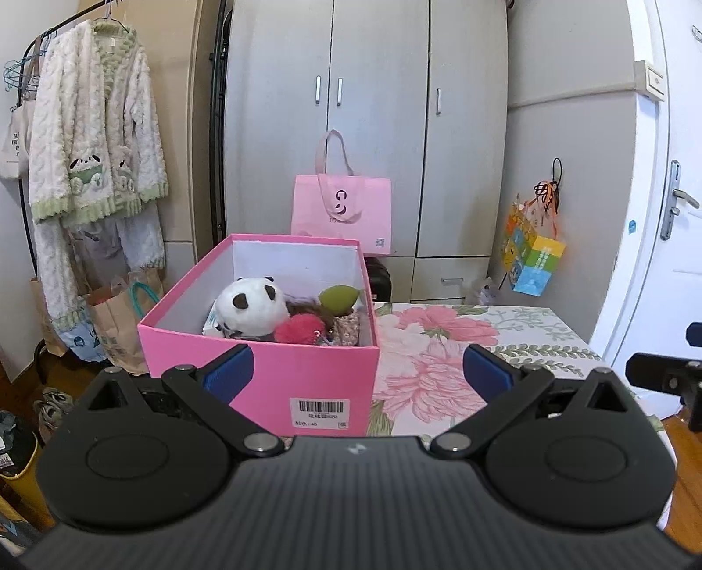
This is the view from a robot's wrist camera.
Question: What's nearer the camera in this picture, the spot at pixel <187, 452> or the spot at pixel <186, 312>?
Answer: The spot at pixel <187, 452>

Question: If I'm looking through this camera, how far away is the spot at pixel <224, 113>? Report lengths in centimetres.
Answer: Approx. 93.9 cm

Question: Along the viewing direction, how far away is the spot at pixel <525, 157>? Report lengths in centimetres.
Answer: Approx. 103.9 cm

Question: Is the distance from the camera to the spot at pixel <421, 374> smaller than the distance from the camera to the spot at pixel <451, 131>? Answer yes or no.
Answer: Yes

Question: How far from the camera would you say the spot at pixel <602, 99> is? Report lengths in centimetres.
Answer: Approx. 59.7 cm

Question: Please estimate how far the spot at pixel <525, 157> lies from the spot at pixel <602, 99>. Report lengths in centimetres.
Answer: Approx. 44.6 cm

